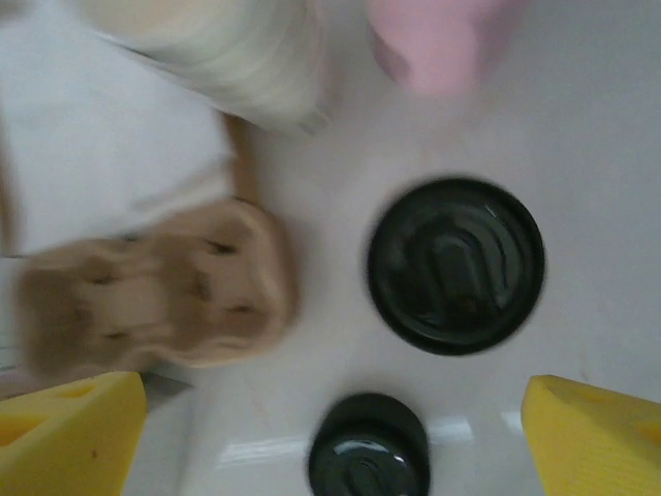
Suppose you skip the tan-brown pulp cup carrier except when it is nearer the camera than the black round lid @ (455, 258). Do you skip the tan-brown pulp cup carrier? yes
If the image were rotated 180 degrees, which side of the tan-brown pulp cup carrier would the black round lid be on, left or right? left
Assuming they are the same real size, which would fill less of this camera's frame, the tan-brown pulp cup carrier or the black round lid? the tan-brown pulp cup carrier
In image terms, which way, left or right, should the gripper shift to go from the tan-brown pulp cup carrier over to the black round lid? right
